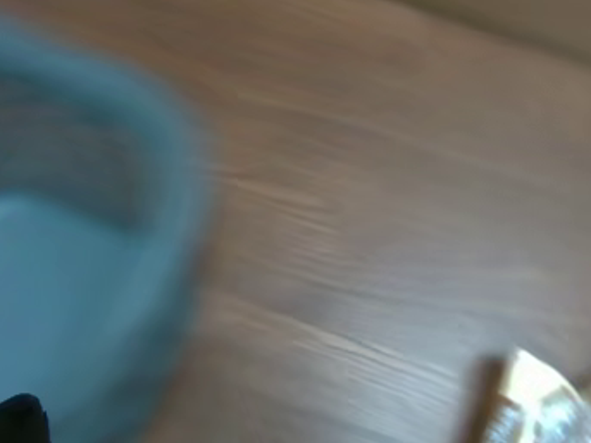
Prompt: Give me the depth of pixel (130,250).
Response: 519 millimetres

Prompt: I need the depth offset of pixel (402,424) relative to pixel (97,88), please.
Response: 208 millimetres

Prompt: Kindly provide the distance between pixel (130,250) and pixel (97,88).
Response: 257 millimetres

Prompt: i need the depth for pixel (583,123)
Response: 578 millimetres

Prompt: Work out how far pixel (435,19) is from the camera's viewpoint.
Response: 621 millimetres

Prompt: What's the range from the camera to pixel (560,135)?
Response: 575 millimetres

Prompt: Need depth of pixel (366,159) from the camera.
Response: 571 millimetres

Prompt: Find the distance between pixel (402,424) and pixel (366,159).
Response: 259 millimetres

